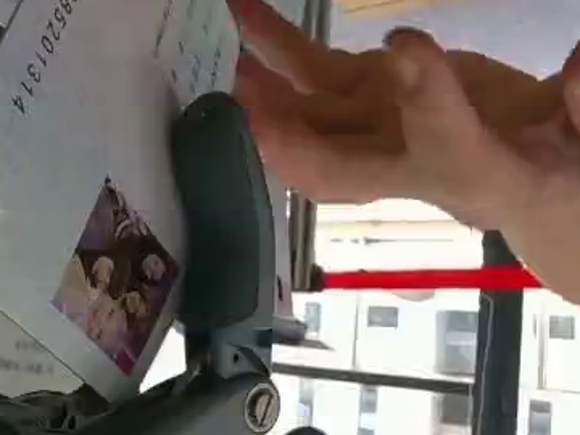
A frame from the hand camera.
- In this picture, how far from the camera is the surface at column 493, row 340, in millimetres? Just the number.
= 3241
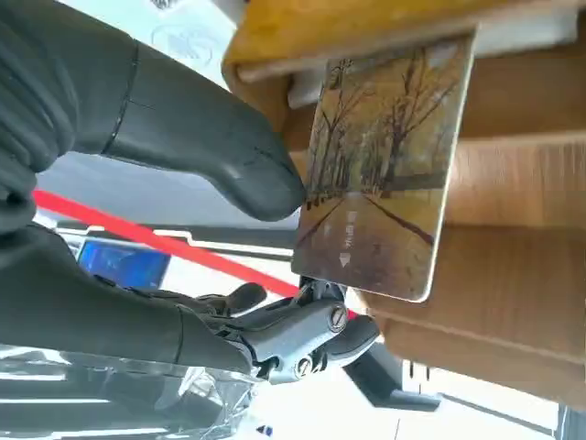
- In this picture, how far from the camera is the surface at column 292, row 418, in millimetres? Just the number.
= 3108
